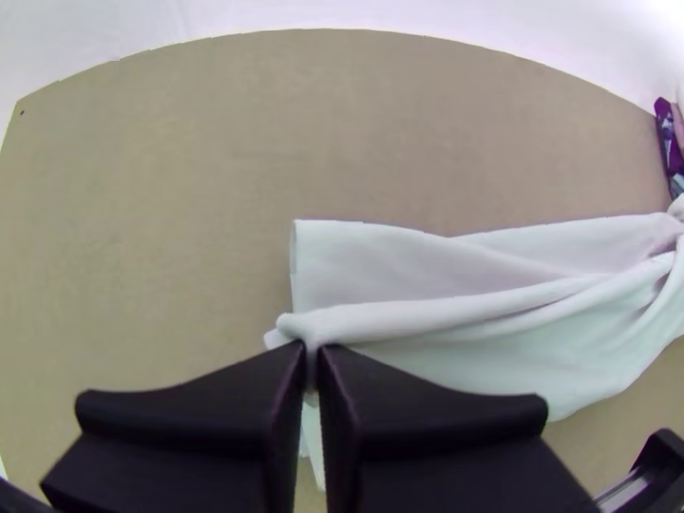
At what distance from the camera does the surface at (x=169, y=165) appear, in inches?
8.2 inches.

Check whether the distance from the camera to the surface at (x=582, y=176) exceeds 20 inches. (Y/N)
N.

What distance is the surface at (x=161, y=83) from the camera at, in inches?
8.7 inches.

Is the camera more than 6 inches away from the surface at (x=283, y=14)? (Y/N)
Y.

